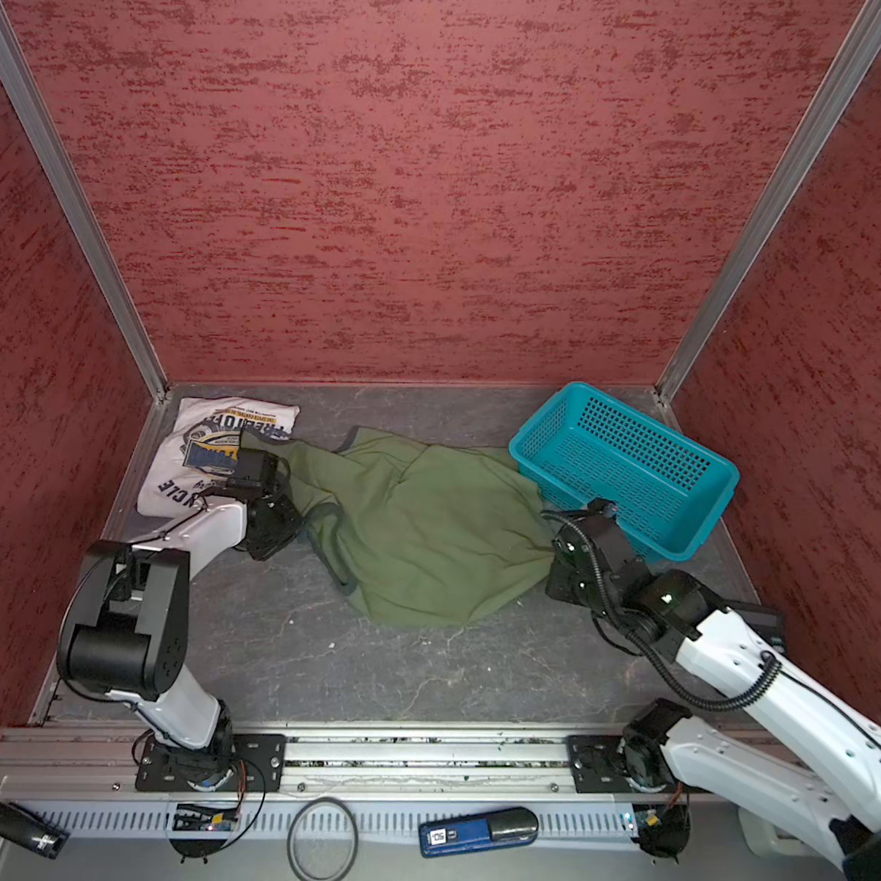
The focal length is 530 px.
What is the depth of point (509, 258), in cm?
101.6
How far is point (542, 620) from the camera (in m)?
0.894
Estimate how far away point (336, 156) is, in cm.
86.7
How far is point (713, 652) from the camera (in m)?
0.506
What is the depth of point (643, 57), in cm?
76.8
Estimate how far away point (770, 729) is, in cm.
48.6
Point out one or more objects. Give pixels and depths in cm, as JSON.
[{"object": "green tank top", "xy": [408, 533], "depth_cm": 99.0}, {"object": "teal plastic basket", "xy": [667, 488], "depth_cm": 106.8}, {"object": "blue black device", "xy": [513, 825], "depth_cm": 66.2}, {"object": "black cable loop", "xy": [296, 818], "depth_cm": 70.3}, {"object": "black box device", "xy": [9, 821], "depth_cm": 68.5}, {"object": "aluminium rail frame", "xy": [357, 807], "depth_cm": 72.4}]
